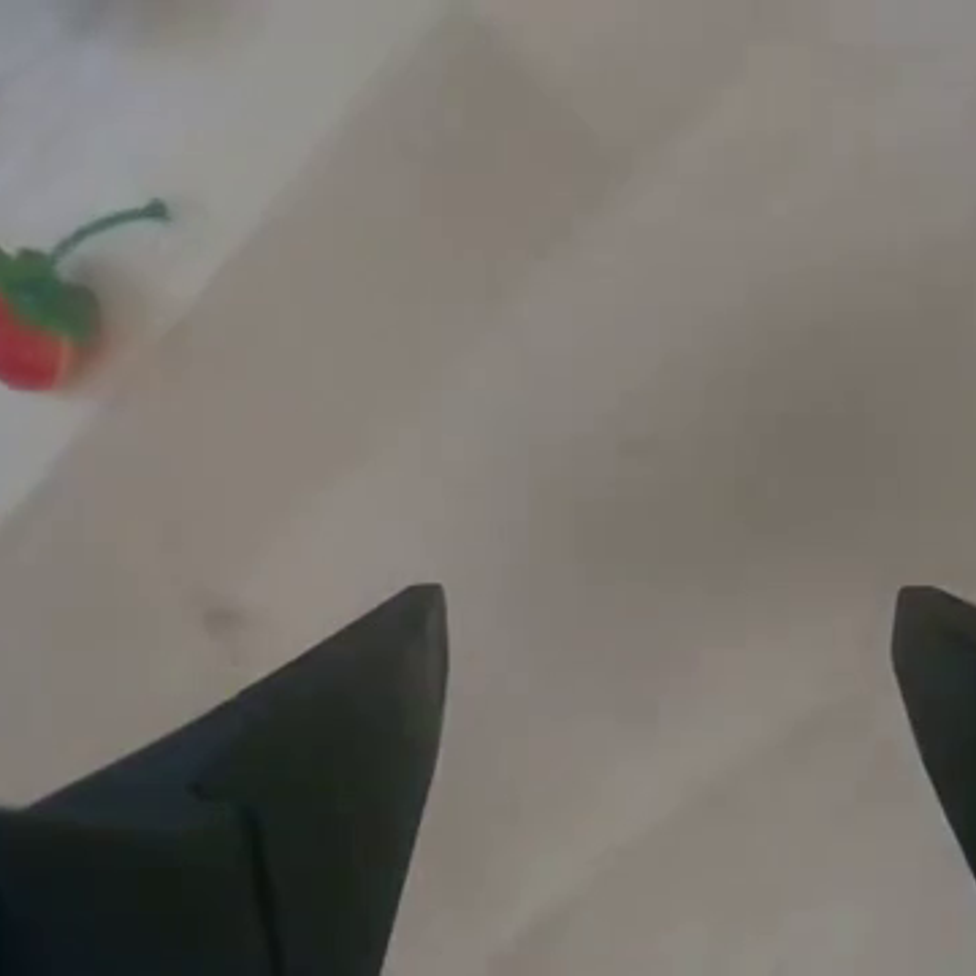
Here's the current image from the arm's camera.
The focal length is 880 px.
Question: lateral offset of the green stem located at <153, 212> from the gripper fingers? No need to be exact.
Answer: Left 9 centimeters.

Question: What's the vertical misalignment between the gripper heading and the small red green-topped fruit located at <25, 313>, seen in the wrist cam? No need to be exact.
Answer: Up 3 centimeters.

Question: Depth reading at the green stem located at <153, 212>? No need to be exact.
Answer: 18 centimeters.

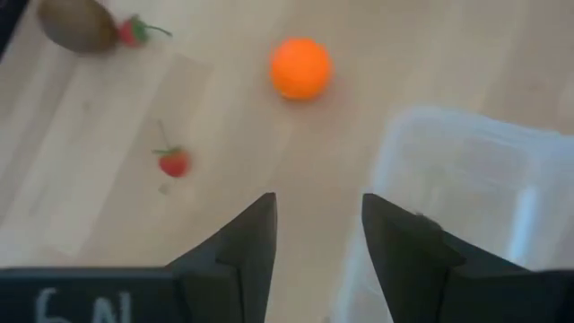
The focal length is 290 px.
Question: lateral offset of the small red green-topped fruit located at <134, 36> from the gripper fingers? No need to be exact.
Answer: Left 16 centimeters.

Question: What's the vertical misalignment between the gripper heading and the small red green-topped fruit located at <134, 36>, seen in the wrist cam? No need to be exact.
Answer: Up 7 centimeters.

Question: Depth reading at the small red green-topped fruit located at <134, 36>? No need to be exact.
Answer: 28 centimeters.

